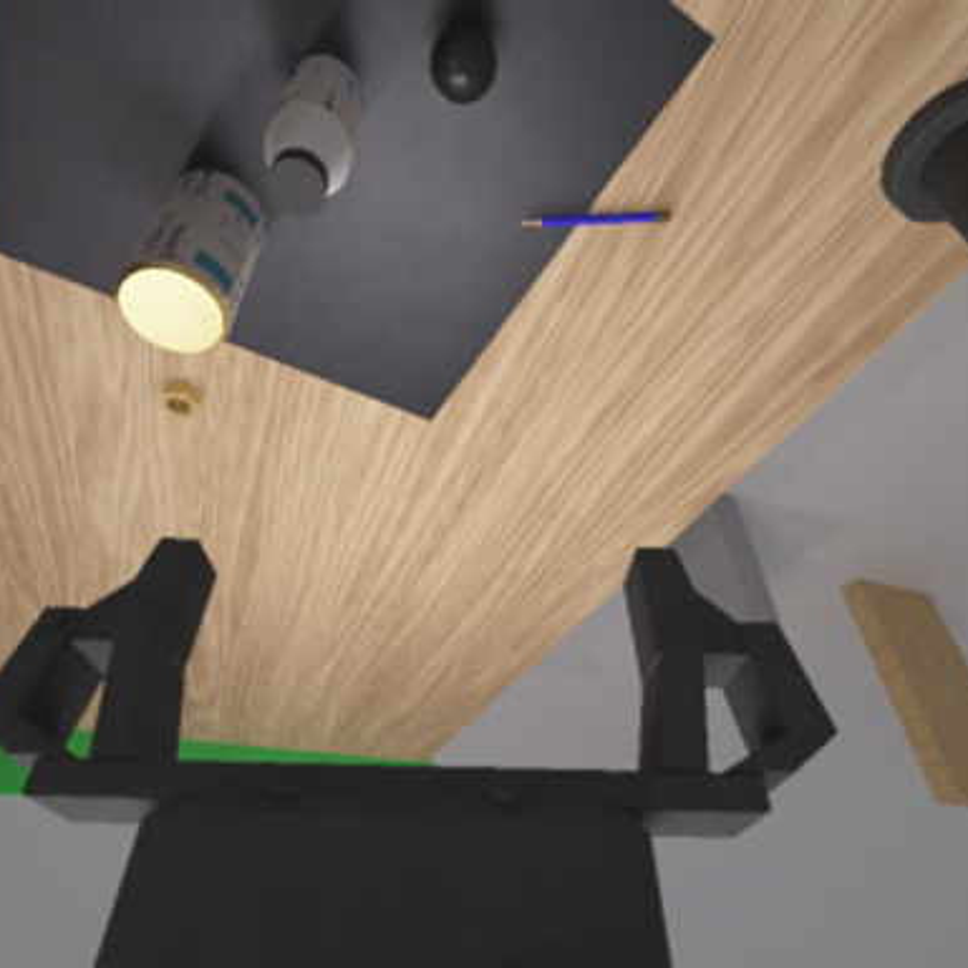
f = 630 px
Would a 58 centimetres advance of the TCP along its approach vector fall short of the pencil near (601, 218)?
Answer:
no
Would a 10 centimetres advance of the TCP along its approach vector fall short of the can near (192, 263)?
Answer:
yes
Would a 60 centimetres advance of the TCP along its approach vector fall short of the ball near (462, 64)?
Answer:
no
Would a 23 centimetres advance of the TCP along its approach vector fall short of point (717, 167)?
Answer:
yes
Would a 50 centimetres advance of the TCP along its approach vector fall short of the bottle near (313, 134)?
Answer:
no
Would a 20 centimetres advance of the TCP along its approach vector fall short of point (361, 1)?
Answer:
yes
